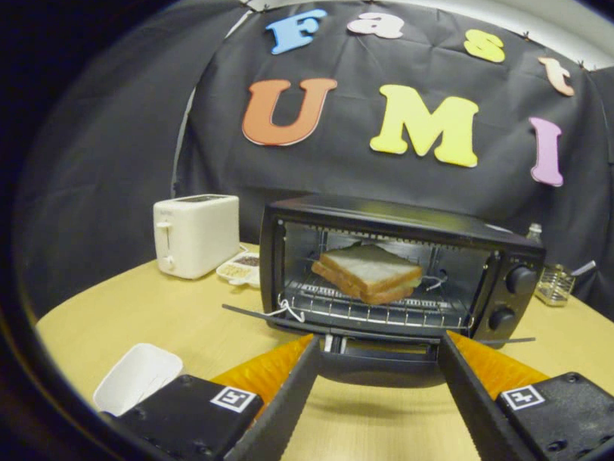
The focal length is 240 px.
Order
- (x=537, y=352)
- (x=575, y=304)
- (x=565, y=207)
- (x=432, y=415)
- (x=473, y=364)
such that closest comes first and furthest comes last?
1. (x=473, y=364)
2. (x=432, y=415)
3. (x=537, y=352)
4. (x=575, y=304)
5. (x=565, y=207)

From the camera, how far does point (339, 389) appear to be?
0.19 meters

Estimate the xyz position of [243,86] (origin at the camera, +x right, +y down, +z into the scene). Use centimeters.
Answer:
(-29.6, -60.7, 73.8)

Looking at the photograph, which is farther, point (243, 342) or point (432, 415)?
point (243, 342)

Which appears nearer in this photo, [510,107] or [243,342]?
[243,342]

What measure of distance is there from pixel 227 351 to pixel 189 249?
0.25 metres

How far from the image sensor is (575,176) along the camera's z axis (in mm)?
462

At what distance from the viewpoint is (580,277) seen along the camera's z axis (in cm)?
47.7

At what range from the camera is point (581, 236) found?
0.47m

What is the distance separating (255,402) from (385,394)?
0.19 meters

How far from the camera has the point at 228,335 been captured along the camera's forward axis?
28.8cm

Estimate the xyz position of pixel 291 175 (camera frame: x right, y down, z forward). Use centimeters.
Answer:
(-5.4, -18.9, 72.1)

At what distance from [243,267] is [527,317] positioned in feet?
1.94

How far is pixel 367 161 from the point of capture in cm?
67.8

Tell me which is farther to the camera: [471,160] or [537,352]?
[471,160]

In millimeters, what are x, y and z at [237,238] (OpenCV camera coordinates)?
(-179, 20, 604)

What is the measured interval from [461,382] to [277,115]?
0.85m

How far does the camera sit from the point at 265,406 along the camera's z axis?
7.1 centimetres

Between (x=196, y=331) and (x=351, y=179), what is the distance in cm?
59.0

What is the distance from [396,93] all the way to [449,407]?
91.1 cm

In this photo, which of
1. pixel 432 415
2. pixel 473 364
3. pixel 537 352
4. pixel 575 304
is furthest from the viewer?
pixel 575 304

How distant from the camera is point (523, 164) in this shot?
21.09 inches

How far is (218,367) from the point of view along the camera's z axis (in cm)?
22.0
